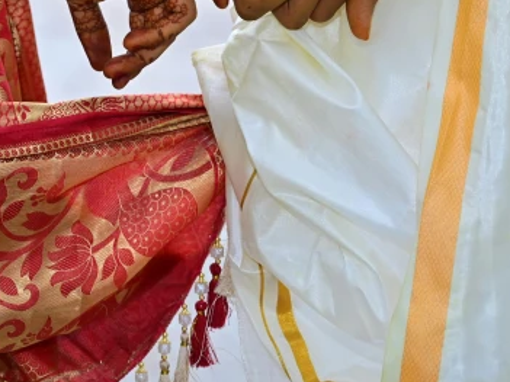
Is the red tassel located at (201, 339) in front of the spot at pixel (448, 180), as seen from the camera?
no

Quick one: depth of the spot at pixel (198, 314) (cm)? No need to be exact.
114 cm

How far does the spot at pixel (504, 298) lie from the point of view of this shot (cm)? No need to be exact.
97 cm

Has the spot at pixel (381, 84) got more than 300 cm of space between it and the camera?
no

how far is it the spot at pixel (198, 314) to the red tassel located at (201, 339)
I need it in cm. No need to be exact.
2 cm

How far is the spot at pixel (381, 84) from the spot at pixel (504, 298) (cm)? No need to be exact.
17 cm

